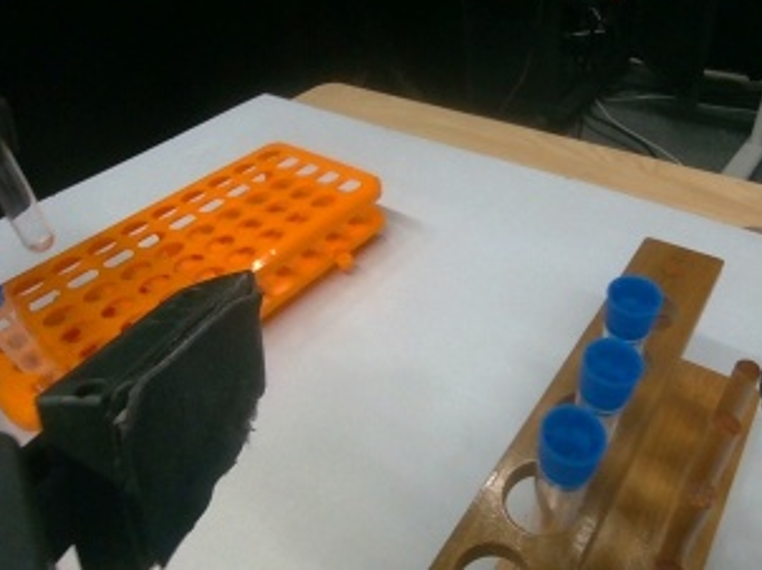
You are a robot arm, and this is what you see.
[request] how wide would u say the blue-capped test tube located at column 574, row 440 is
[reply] About 0.014 meters
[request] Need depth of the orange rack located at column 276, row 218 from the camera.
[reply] About 0.357 meters
